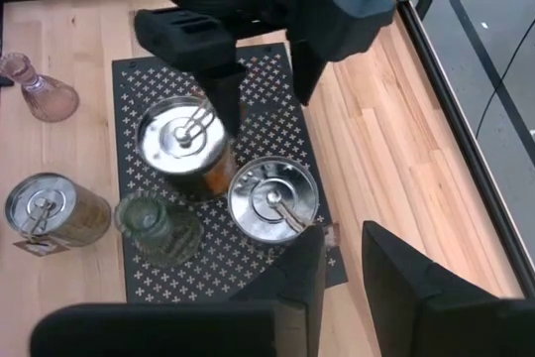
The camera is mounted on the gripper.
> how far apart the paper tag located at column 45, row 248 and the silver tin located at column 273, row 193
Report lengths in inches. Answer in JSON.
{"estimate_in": 13.1}
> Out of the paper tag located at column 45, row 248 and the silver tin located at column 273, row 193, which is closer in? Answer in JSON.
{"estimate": "silver tin"}
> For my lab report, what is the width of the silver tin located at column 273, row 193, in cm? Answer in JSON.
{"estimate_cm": 7.6}
